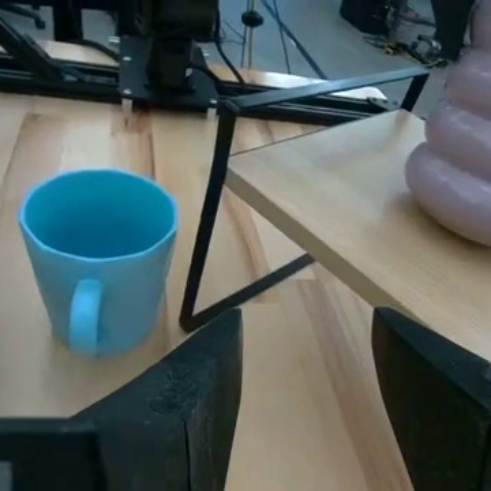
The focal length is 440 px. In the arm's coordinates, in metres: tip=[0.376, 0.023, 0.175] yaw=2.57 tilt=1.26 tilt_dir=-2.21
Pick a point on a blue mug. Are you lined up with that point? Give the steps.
Blue mug: pixel (100, 213)
Going straight down, the gripper lands: below the picture
Error right in the picture ≈ -0.107 m
Error up in the picture ≈ 0.177 m
Picture right, in the arm's axes = (cos(yaw), sin(yaw)) = (cos(2.57), sin(2.57)) = (-0.841, 0.541)
Picture up, in the arm's axes = (-sin(yaw), cos(yaw)) = (-0.541, -0.841)
Move = error right * picture right + error up * picture up = -0.107 * (-0.841, 0.541) + 0.177 * (-0.541, -0.841) = (-0.006, -0.207) m
Target = tip + move = (0.376, 0.023) + (-0.006, -0.207) = (0.370, -0.184) m
Distance to move = sqrt((-0.006)^2 + (-0.207)^2) = 0.207 m
Lined up (within 0.02 m)? 0.207 >= 0.02, so no
